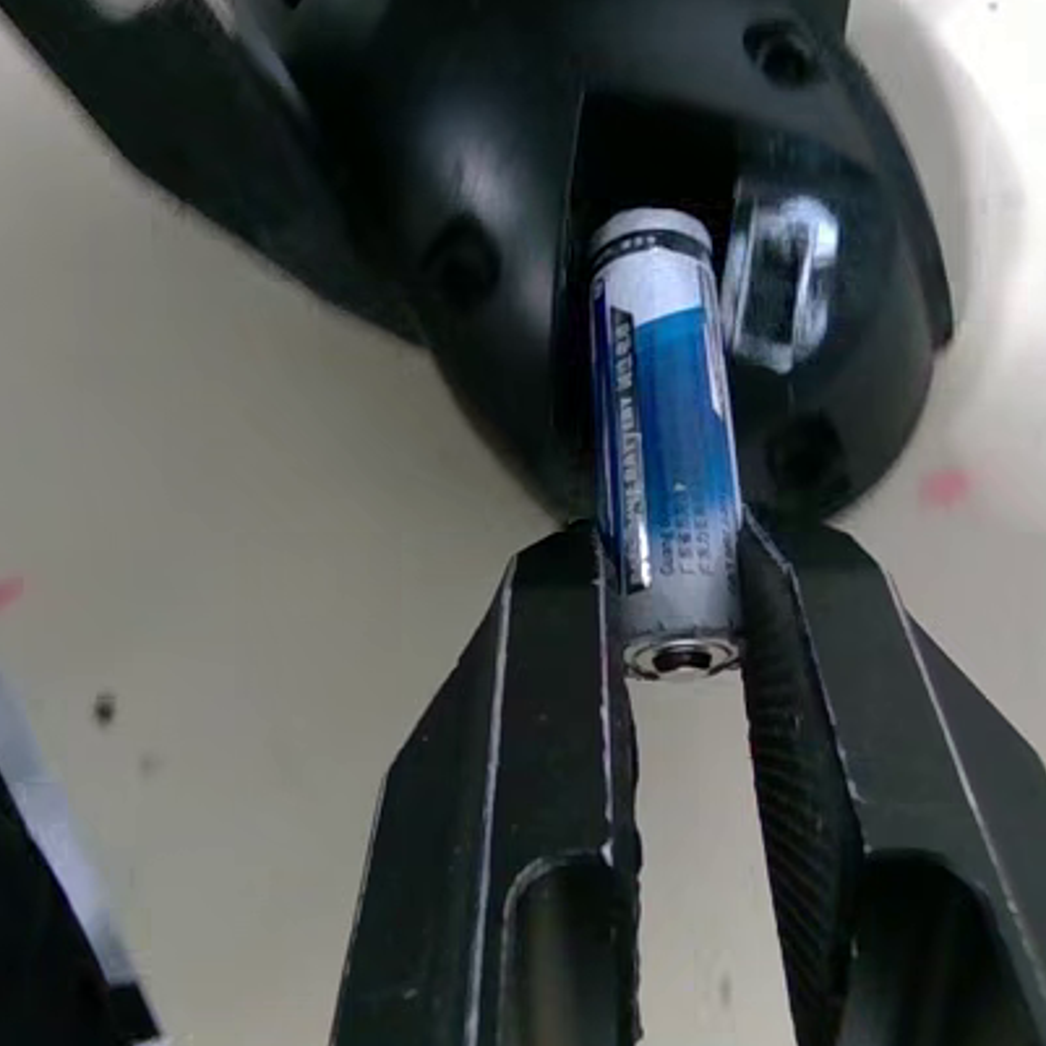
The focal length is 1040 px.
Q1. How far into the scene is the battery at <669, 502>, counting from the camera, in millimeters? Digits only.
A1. 94

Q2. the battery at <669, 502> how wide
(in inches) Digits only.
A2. 0.5

